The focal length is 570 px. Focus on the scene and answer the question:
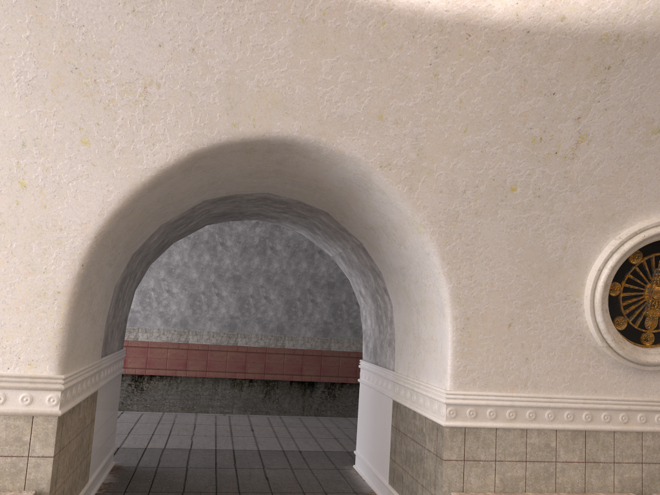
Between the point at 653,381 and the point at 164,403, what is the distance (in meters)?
9.51

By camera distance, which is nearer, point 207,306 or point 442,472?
point 442,472

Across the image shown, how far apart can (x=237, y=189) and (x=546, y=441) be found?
3.31 m

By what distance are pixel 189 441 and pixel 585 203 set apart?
5.62m

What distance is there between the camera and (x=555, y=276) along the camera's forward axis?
172 inches

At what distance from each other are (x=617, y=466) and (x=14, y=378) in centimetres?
444

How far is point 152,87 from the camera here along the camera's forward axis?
11.2ft

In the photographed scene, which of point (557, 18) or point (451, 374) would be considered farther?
point (451, 374)

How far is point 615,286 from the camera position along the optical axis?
14.6 ft

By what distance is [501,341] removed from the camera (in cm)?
435

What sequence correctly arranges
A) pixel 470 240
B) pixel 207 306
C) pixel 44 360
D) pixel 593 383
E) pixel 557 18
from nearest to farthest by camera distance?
1. pixel 557 18
2. pixel 44 360
3. pixel 470 240
4. pixel 593 383
5. pixel 207 306

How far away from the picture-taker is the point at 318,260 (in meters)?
11.9

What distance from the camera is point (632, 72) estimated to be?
3643 mm

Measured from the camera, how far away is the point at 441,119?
373 centimetres

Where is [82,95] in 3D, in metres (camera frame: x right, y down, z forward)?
(-1.47, -0.91, 3.40)

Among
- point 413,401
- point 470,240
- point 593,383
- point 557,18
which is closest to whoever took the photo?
point 557,18

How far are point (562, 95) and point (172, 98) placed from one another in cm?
248

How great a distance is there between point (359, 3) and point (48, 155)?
2.09 m

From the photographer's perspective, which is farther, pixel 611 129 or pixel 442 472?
pixel 442 472

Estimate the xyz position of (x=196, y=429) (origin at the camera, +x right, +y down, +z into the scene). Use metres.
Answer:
(-1.89, 2.59, 8.12)

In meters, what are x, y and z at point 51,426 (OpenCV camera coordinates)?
(-1.81, 1.16, 3.72)

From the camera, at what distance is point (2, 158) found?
350 cm

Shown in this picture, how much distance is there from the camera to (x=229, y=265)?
38.5 feet
